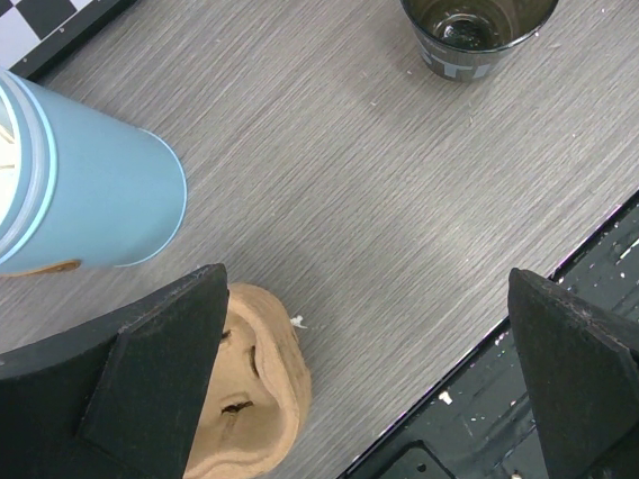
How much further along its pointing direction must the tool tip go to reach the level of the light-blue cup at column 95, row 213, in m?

0.089 meters ahead.

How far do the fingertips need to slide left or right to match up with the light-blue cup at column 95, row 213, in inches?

Just about 5.9 inches left.

